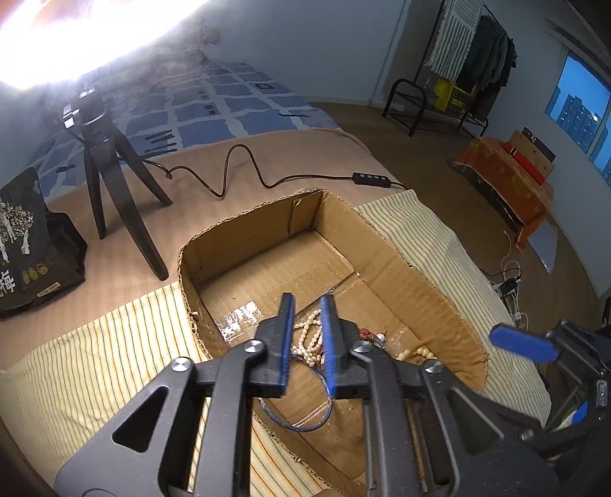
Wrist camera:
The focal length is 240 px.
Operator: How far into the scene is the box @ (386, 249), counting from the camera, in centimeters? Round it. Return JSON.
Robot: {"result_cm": 22}
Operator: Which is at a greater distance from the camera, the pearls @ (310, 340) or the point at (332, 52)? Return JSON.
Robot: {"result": "point at (332, 52)"}
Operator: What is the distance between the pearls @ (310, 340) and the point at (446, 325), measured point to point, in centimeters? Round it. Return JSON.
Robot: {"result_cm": 13}
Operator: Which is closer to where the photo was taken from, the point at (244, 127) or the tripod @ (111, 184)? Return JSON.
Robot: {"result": "tripod @ (111, 184)"}
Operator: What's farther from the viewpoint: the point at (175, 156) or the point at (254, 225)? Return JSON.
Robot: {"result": "point at (175, 156)"}
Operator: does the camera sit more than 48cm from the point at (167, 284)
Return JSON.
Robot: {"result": false}
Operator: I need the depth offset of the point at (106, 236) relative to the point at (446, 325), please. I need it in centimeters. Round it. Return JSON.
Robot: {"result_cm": 4}
